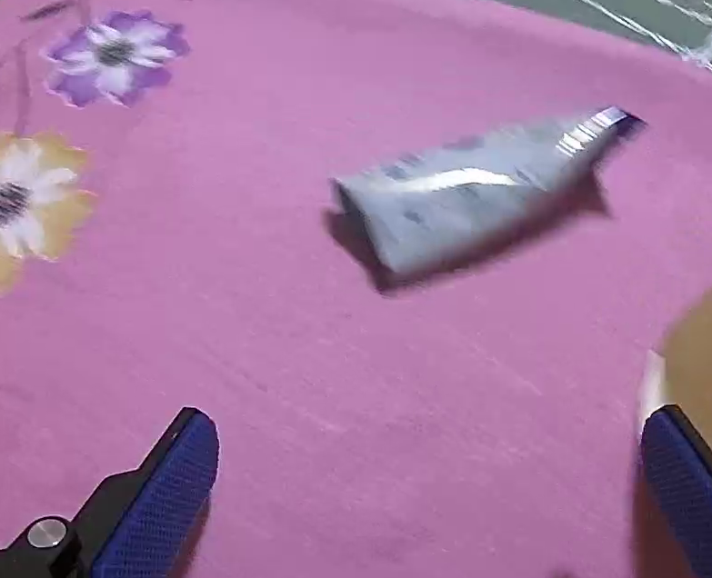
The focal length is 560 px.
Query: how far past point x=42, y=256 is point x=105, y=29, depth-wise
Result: 62mm
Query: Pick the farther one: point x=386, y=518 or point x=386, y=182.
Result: point x=386, y=182
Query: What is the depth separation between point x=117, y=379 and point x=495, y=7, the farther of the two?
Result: 126mm
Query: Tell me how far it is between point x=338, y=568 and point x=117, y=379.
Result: 74mm
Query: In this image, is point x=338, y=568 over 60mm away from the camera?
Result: yes
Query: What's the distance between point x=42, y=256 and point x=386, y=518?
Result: 128mm
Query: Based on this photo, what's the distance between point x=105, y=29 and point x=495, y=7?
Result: 198mm
